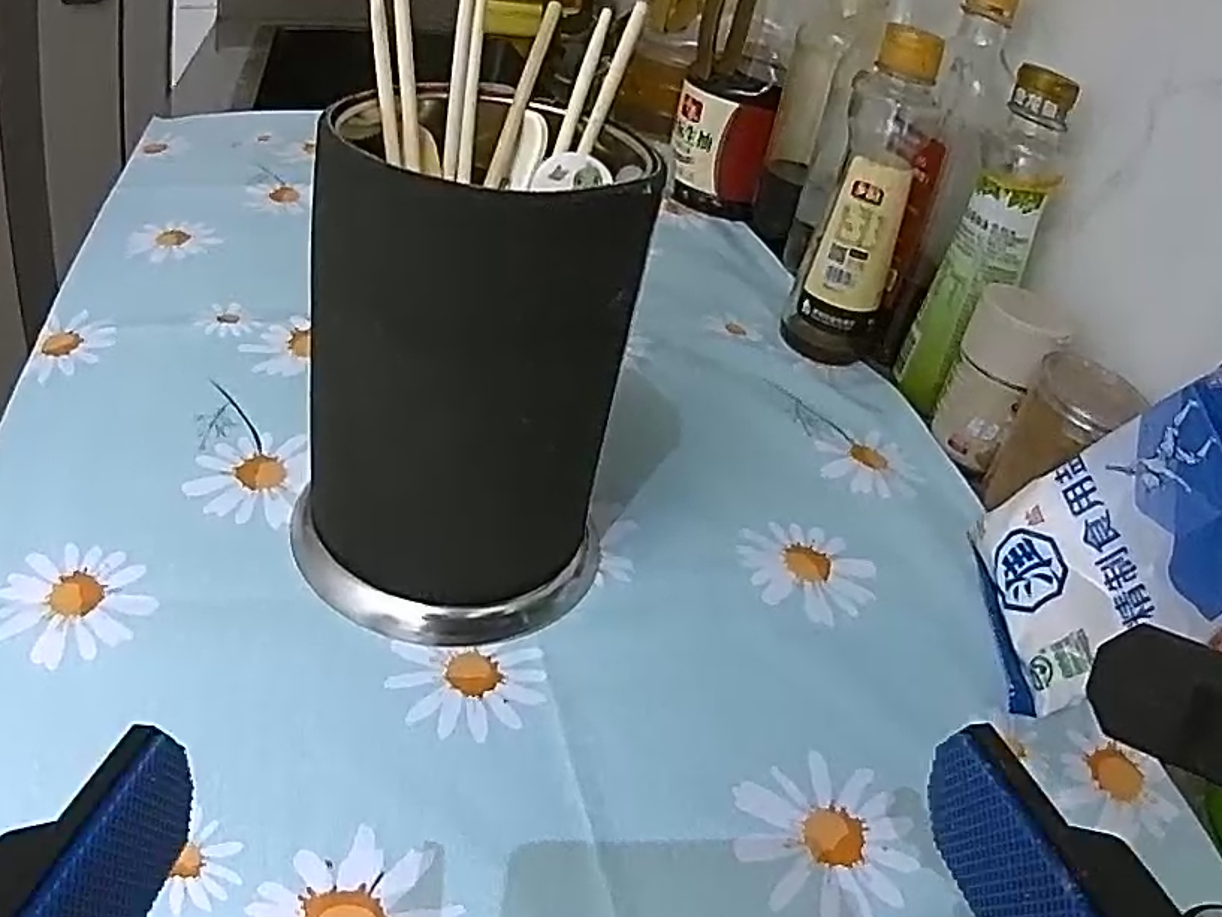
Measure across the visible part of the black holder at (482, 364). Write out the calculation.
Physical span ≈ 9.6 cm
Edges: (312, 358), (612, 395)
Apparent span = √((612 − 312)² + (395 − 358)²) = 302 px
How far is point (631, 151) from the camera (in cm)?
29.2
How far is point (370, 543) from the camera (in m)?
0.310
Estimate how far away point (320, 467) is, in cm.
31.7
